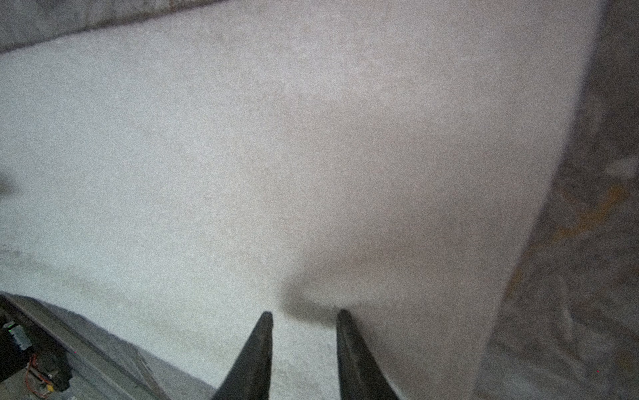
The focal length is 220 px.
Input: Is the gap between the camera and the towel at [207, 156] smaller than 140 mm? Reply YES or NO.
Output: YES.
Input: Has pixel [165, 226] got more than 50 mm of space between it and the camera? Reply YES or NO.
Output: YES.
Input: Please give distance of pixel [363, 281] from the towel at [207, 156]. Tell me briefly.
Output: 89 mm
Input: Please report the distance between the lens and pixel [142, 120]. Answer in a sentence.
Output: I'd estimate 118 mm.
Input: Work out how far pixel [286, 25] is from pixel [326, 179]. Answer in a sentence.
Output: It comes to 55 mm.
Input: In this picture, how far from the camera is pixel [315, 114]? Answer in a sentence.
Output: I'd estimate 85 mm.
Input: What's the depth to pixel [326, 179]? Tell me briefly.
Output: 89 mm from the camera.
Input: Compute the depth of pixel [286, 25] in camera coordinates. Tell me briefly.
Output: 82 mm, roughly.
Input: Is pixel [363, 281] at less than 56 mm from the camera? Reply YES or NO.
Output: NO.
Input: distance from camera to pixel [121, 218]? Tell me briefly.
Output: 137 mm.
